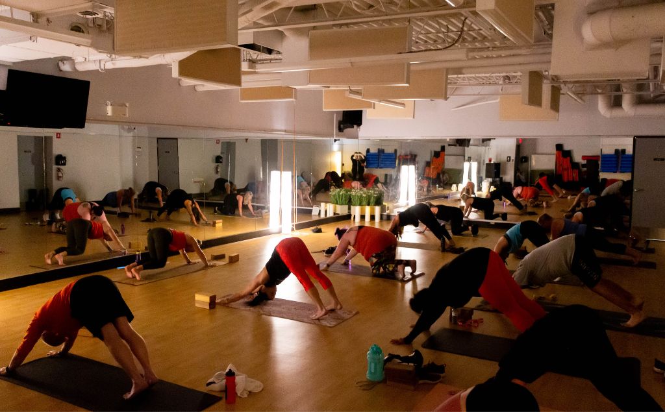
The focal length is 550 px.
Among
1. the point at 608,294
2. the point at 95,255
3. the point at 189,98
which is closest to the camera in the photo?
the point at 608,294

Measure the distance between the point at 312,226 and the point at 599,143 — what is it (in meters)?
6.20

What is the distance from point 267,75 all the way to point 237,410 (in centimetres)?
547

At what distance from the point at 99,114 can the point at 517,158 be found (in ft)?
28.0

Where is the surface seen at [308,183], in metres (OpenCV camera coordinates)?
(-0.54, -0.49, 12.35)

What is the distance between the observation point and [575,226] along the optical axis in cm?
702

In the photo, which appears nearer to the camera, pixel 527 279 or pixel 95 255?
pixel 527 279

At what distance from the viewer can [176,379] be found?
159 inches

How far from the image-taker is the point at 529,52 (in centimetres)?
664

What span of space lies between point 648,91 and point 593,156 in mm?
1879

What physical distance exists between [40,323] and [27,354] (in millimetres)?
458

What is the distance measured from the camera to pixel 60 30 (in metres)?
4.72

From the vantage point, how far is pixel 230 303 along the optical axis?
5.91 metres

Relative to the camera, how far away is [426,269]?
7.91 meters

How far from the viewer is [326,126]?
42.7ft

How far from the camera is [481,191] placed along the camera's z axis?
507 inches

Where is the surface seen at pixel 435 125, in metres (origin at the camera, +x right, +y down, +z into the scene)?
(2.38, -1.86, 12.78)

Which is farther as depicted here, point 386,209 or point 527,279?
point 386,209

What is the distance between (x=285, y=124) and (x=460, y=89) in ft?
13.2

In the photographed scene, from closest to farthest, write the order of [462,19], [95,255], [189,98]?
[462,19], [95,255], [189,98]

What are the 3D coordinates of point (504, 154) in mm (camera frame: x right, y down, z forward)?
(3805, -1132, 12188)

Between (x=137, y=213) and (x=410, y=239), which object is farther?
(x=410, y=239)

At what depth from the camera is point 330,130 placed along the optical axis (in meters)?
13.2
